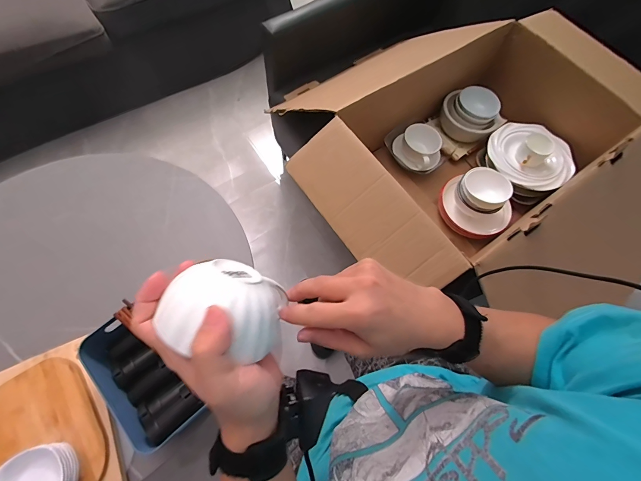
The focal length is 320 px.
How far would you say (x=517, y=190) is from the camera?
2.739 ft

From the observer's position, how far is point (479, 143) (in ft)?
3.046

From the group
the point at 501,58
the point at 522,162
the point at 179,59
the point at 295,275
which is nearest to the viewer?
the point at 522,162

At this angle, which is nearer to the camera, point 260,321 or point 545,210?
point 260,321

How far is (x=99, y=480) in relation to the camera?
1.837 feet

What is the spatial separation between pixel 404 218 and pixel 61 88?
1.509 meters

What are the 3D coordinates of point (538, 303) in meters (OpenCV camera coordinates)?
(0.410, 0.118, 0.611)

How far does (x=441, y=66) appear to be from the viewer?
1.088 m

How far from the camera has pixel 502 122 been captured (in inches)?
38.25

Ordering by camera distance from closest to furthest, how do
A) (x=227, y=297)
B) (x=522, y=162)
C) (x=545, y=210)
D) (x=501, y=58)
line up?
(x=227, y=297) → (x=545, y=210) → (x=522, y=162) → (x=501, y=58)

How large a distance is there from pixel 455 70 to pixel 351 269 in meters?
1.072

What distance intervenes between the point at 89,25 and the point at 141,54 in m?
0.188

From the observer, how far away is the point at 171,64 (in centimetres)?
139.7

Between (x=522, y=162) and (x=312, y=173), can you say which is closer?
(x=312, y=173)

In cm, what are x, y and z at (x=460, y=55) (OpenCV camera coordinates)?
(44.4, -58.6, 102.8)

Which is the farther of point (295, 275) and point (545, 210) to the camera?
point (295, 275)

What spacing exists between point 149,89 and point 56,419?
134.1cm

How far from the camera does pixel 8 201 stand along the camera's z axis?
70.4cm

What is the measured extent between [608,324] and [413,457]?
20.9cm

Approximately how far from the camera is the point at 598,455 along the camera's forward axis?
183 millimetres

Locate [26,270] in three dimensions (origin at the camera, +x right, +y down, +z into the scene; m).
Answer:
(-0.642, 0.065, 0.707)

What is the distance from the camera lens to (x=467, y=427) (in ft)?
0.901

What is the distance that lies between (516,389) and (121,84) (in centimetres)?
170.1
